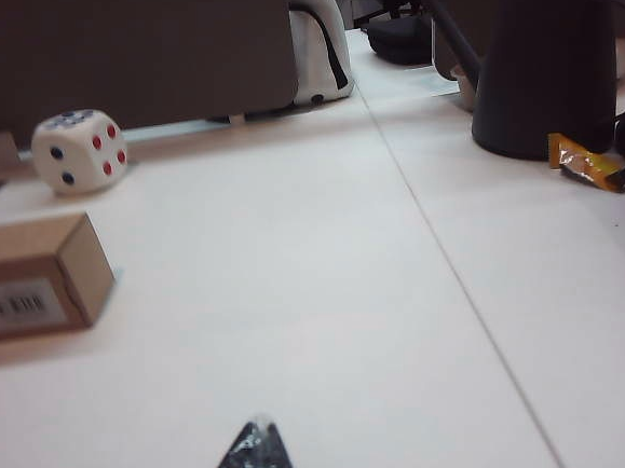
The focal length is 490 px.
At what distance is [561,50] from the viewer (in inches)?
18.25

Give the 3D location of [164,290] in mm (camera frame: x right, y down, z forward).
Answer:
(-122, 47, 404)

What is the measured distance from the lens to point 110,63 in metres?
0.688

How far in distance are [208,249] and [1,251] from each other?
162mm

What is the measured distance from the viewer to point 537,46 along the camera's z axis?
472mm

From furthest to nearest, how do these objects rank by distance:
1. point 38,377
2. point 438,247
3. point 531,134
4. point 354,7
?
point 354,7 > point 531,134 > point 438,247 > point 38,377

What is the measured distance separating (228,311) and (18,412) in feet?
0.483

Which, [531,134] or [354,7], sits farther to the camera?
[354,7]

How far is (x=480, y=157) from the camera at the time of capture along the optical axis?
0.537 meters

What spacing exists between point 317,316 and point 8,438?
0.675ft

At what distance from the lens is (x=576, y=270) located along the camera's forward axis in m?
0.352

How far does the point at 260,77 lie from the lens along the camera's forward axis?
0.712m

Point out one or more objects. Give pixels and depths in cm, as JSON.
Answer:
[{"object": "large die", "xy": [79, 150], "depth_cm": 57.3}, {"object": "dark jug", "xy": [554, 67], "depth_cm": 47.1}, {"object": "orange wrapper", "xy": [592, 163], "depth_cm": 45.8}]

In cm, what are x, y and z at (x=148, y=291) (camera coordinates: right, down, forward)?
(-13.6, 4.8, 40.6)

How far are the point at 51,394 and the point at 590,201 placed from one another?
0.446 metres

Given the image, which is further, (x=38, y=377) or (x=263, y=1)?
(x=263, y=1)

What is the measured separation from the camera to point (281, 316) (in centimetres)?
35.5

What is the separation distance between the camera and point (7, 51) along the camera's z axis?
2.196ft
